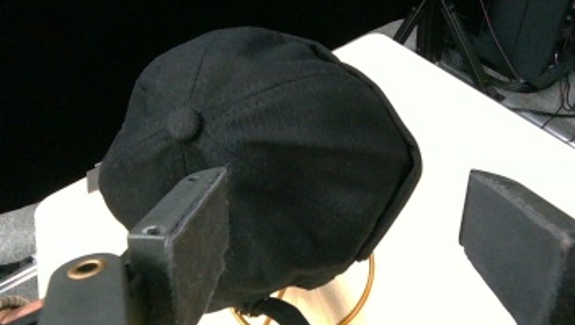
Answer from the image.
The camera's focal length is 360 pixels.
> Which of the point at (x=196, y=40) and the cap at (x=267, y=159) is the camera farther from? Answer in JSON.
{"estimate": "point at (x=196, y=40)"}
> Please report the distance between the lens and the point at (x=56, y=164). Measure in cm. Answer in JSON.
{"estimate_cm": 115.9}
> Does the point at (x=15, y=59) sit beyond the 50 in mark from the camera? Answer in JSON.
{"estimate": false}
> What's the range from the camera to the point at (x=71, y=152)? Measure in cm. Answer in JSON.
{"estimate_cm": 115.4}
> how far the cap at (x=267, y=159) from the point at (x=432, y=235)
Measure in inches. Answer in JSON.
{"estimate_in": 10.4}
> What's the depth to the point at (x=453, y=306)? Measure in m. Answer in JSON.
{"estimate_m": 0.313}
